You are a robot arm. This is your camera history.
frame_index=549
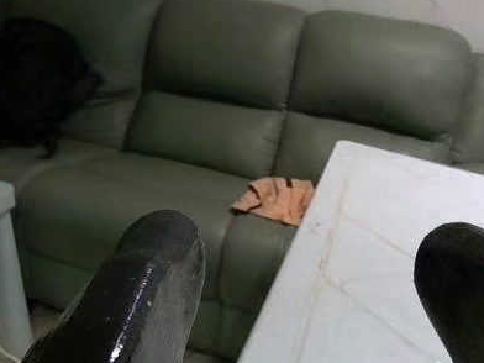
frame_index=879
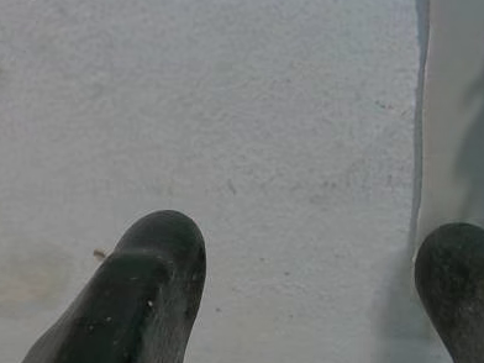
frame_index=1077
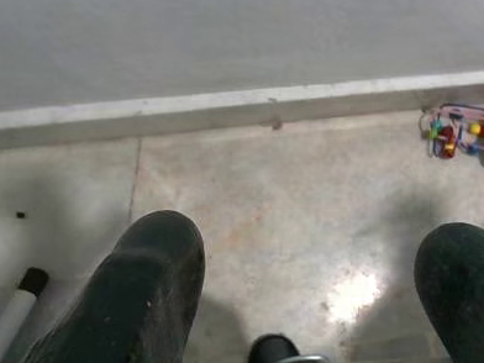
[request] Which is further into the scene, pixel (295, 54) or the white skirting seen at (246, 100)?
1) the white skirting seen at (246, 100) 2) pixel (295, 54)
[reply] 1
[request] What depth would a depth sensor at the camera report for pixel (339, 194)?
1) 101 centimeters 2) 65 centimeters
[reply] 2
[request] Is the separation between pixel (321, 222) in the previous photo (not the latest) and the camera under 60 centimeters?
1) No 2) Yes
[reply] 2
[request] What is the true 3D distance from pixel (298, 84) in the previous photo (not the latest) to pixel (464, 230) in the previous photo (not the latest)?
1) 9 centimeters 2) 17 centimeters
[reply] 2
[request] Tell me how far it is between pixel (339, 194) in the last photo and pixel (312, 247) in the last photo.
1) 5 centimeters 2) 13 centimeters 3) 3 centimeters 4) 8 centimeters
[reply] 4
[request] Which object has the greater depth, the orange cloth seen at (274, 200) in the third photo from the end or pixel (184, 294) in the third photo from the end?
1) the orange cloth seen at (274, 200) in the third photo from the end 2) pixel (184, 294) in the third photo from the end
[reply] 1
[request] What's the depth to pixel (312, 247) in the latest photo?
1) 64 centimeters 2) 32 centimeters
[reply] 1
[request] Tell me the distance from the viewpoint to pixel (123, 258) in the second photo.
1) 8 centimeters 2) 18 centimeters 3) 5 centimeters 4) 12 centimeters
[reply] 1
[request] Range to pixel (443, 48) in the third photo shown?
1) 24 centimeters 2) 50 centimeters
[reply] 2
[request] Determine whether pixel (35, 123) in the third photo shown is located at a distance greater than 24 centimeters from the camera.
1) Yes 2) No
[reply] 1
